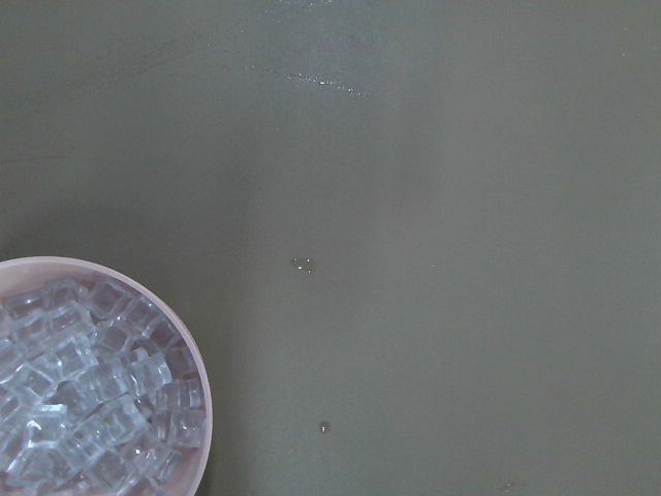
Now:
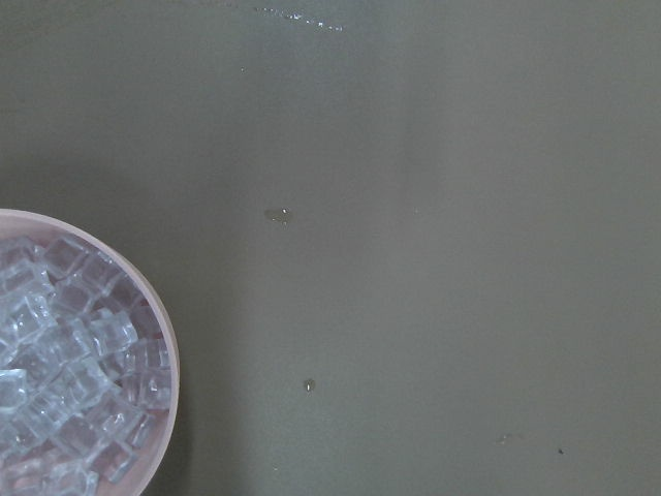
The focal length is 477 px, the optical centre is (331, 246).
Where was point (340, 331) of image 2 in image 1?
[356, 376]
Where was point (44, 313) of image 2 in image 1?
[86, 351]
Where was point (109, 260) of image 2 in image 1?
[149, 304]
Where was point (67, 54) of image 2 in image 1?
[116, 109]
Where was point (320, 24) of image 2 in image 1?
[349, 91]
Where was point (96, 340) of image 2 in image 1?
[134, 380]
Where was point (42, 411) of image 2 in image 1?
[78, 445]
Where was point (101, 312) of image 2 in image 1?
[137, 352]
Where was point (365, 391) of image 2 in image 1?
[377, 434]
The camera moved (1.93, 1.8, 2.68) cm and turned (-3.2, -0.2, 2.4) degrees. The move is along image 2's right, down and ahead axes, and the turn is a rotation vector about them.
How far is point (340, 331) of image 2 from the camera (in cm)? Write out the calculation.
Same point in image 1: (356, 376)
Lens distortion: small
Without the rotation = (356, 376) rotated by (3.2, 0.2, -2.4) degrees = (362, 347)
Parallax in x = 362 - 340 = 22 px
Pixels from centre = 362 - 331 = 31 px
Depth = (focal length × move right - pixels from centre × move ahead) / parallax = (477 × 1.93 - 31 × 2.68) / 22 = (920.61 - 83.08) / 22 = 837.53 / 22 = 38.1 cm
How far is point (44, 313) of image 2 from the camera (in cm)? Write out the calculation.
Same point in image 1: (86, 351)
Lens distortion: small
Without the rotation = (86, 351) rotated by (3.2, 0.2, -2.4) degrees = (95, 333)
Parallax in x = 95 - 44 = 51 px
Pixels from centre = 95 - 331 = -236 px
Depth = (focal length × move right - pixels from centre × move ahead) / parallax = (477 × 1.93 - (-236) × 2.68) / 51 = (920.61 - (-632.48)) / 51 = 1553.09 / 51 = 30.5 cm
